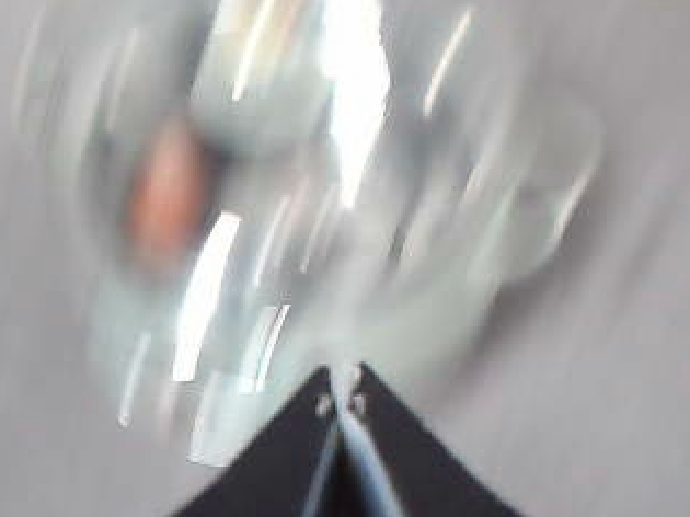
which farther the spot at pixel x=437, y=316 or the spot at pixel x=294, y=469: the spot at pixel x=437, y=316
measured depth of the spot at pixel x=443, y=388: 0.561 metres
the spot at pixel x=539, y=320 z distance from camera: 0.581 metres
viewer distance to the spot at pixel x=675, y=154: 0.645 metres
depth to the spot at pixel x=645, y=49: 0.694 metres
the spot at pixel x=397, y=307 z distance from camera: 0.461 metres
